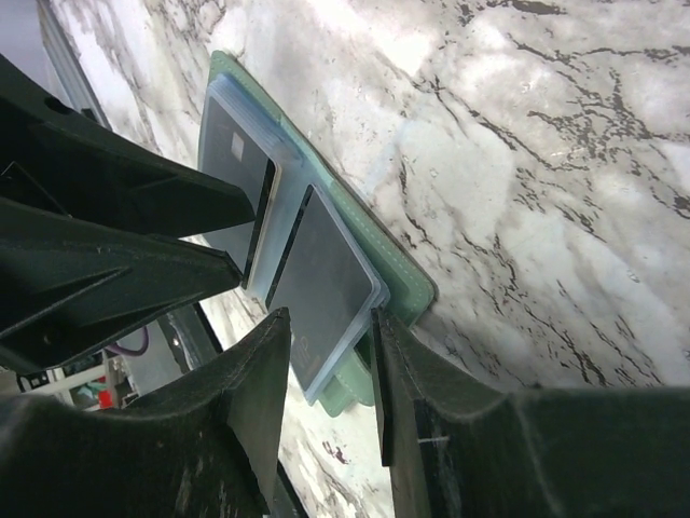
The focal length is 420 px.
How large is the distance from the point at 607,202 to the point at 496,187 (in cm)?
2.8

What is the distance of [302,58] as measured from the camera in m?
0.163

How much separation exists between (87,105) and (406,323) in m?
0.500

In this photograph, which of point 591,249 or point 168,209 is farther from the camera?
point 168,209

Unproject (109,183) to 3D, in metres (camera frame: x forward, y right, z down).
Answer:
(0.167, -0.095, -0.031)

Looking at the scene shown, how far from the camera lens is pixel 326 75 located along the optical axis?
155 mm

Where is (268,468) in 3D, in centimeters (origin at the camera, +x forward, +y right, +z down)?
(10.8, -2.0, 5.3)

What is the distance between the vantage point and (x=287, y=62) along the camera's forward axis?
0.170m

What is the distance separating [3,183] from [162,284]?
7.5cm

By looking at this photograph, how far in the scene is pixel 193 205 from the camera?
0.177 meters

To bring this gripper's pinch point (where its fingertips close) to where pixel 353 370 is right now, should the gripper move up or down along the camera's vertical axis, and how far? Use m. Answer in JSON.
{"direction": "down", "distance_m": 0.026}

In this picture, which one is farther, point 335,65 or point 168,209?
point 168,209

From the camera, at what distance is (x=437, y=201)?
13.1 centimetres

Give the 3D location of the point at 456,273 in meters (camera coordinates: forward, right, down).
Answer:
(0.133, 0.034, 0.004)

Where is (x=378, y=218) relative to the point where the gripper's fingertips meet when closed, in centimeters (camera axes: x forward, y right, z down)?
(0.5, 1.7, -3.5)

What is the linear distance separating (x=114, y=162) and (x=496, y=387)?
16.0 cm

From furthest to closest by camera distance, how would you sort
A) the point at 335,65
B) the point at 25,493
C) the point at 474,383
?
the point at 335,65
the point at 474,383
the point at 25,493

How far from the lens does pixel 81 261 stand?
0.451ft

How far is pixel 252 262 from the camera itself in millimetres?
212

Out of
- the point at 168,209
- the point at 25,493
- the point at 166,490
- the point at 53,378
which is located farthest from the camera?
the point at 53,378

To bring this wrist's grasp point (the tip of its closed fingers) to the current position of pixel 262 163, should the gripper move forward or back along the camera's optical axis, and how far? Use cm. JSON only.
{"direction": "forward", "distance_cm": 2.7}

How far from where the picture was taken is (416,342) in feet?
0.353

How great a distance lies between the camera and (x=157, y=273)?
147mm

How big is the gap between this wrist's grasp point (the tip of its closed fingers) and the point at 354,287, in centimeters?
1.6

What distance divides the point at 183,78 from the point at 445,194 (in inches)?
7.91

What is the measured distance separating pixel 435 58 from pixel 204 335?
0.315 metres

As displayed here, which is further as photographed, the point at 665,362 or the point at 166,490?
the point at 665,362
